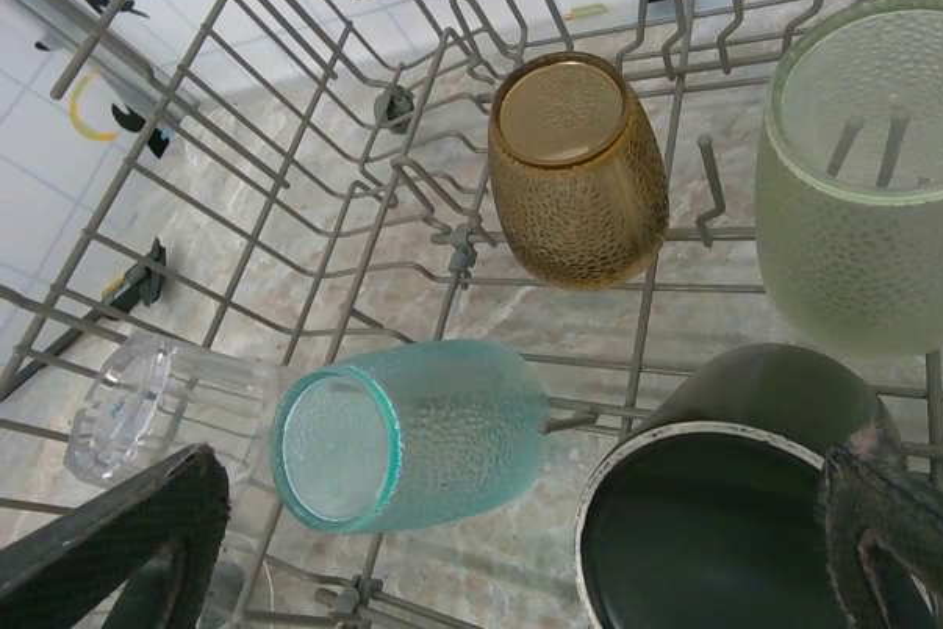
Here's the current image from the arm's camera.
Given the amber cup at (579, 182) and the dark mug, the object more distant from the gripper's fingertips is the amber cup.
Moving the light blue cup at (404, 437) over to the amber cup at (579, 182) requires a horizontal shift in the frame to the right.
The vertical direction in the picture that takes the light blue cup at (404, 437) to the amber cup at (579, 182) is up.
